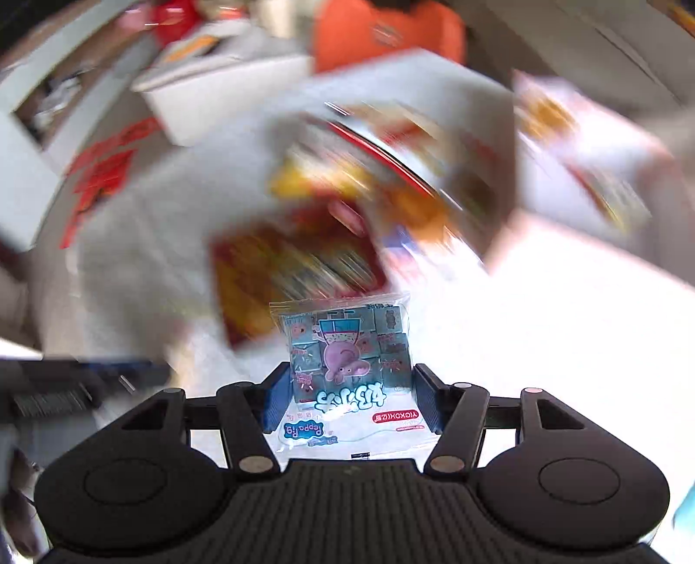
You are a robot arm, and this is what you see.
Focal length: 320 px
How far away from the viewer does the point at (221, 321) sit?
~22.2cm
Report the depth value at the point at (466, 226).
~23.7cm
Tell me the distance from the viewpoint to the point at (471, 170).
~24.6cm
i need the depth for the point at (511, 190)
~21.3cm
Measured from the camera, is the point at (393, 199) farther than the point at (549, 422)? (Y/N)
Y
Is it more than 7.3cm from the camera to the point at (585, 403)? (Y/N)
Y
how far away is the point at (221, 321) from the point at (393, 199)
~15.4cm
